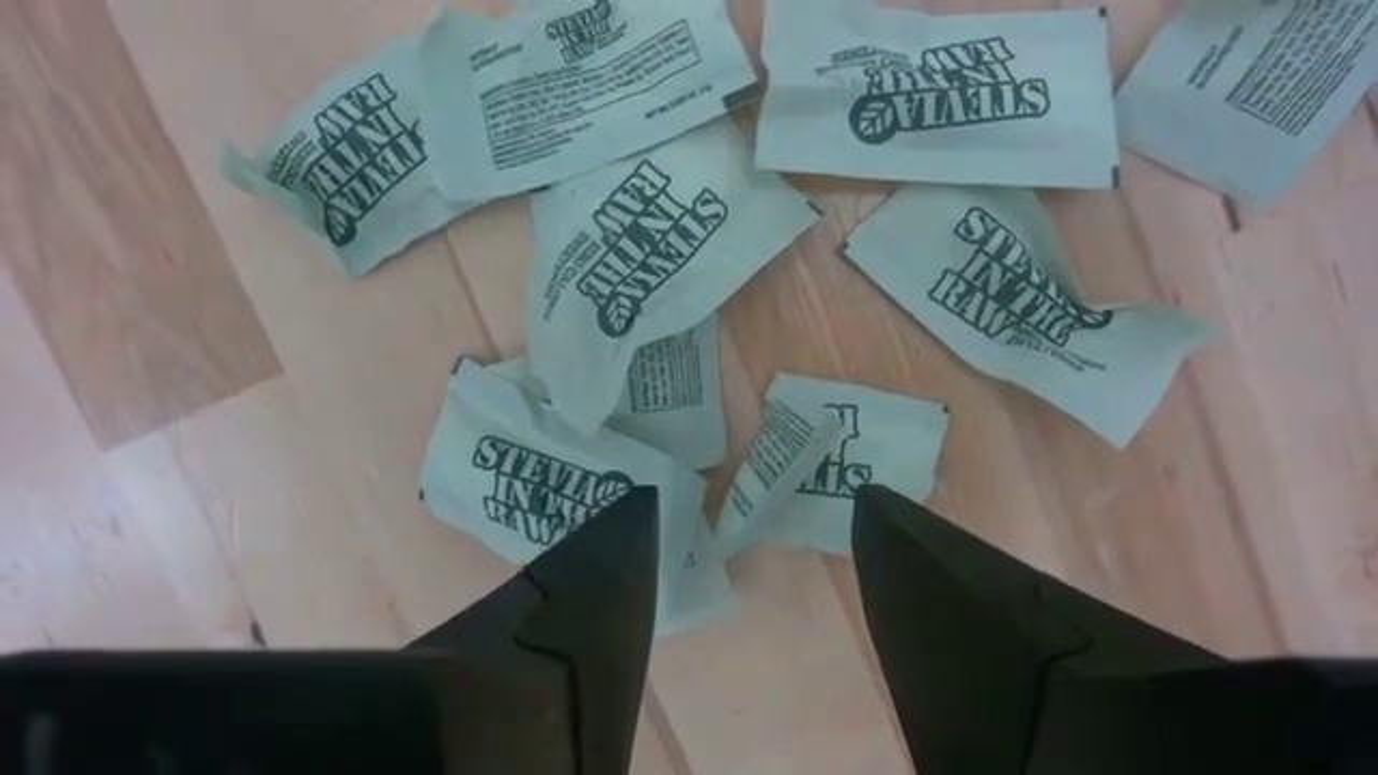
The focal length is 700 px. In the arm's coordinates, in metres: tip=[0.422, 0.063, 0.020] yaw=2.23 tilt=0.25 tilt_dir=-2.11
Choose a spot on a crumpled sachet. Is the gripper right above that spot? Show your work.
Crumpled sachet: at (838, 457)
Where the gripper would land: (759, 468)
Gap right in the image: about 0.015 m
Gap up in the image: about 0.002 m
Image right, in the arm's axes = (cos(yaw), sin(yaw)) = (cos(2.23), sin(2.23)) = (-0.612, 0.790)
Image up, in the arm's axes = (-sin(yaw), cos(yaw)) = (-0.790, -0.612)
Move = gap right * image right + gap up * image up = 0.015 * (-0.612, 0.790) + 0.002 * (-0.790, -0.612) = (-0.011, 0.011) m
Target = tip + move = (0.422, 0.063) + (-0.011, 0.011) = (0.411, 0.074) m
Length of the move = sqrt((-0.011)^2 + 0.011^2) = 0.016 m
Lined up (within 0.02 m)? 0.016 < 0.02, so yes
